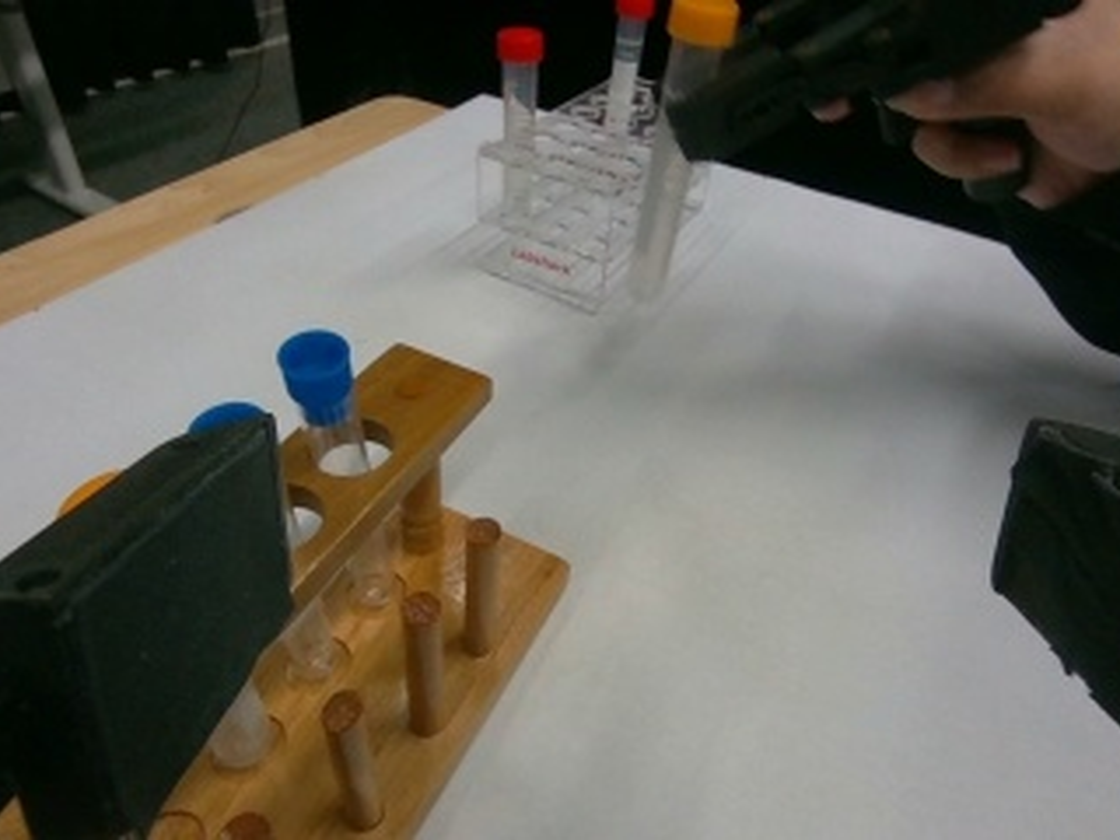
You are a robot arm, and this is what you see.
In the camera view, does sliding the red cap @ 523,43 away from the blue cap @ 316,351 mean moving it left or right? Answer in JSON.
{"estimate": "right"}

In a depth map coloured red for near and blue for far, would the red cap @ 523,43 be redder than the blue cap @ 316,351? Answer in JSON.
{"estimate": "no"}

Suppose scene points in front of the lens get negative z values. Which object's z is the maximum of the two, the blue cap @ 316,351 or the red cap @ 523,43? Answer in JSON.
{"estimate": "the blue cap"}

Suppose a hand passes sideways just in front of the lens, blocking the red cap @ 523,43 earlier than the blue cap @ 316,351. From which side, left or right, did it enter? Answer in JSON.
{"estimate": "right"}

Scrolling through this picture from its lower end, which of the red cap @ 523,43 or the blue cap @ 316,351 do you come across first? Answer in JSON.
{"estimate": "the blue cap"}

